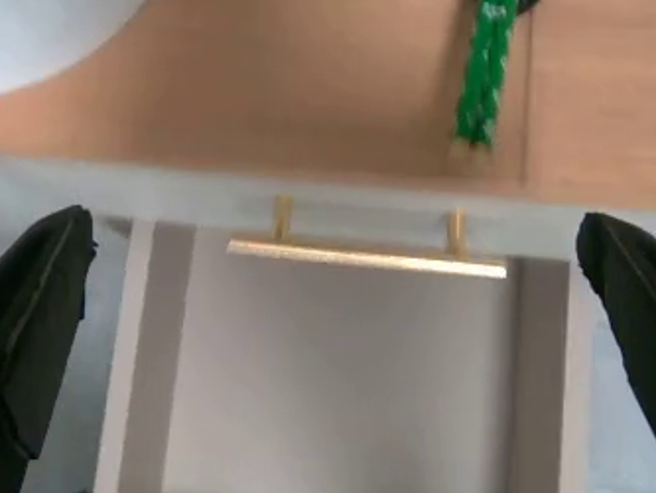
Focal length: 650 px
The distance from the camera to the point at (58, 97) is 244 millimetres.
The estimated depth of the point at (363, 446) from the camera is 606 millimetres.
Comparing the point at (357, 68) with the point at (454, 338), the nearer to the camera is the point at (357, 68).
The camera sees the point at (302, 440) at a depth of 608 millimetres.
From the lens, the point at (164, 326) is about 557 millimetres away.
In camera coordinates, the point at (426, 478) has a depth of 602 millimetres.
